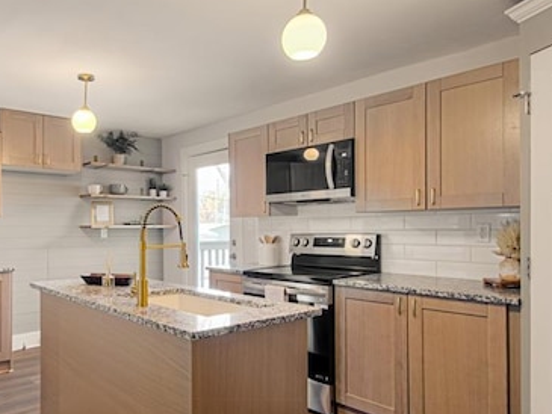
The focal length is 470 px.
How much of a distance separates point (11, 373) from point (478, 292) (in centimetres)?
365

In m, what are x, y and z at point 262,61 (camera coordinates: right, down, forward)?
(-0.11, -0.96, 3.18)

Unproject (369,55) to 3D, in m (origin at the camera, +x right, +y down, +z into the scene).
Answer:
(0.57, -0.97, 3.20)

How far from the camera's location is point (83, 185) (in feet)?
16.1

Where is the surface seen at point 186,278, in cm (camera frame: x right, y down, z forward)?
(-104, 82, 523)

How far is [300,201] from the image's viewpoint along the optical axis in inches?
148

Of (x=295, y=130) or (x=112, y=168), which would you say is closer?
(x=295, y=130)

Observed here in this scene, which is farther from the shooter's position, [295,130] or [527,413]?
[295,130]

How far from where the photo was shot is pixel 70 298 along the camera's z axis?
2.21 metres

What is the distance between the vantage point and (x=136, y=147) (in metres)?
5.40

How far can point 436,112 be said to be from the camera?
3064mm

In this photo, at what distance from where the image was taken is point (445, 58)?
333cm

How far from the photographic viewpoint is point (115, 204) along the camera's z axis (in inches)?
203

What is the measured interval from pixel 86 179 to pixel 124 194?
471 millimetres

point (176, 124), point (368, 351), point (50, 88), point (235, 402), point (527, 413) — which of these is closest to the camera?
point (235, 402)

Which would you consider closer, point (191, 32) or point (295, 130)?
point (191, 32)

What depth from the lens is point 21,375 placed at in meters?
3.69

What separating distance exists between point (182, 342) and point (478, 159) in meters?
2.07

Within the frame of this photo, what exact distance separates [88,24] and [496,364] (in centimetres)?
273

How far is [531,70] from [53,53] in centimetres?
258

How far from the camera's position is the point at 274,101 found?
4.24m

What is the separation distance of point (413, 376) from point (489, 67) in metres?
1.78

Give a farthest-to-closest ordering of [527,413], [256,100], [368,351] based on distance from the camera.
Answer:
[256,100]
[368,351]
[527,413]
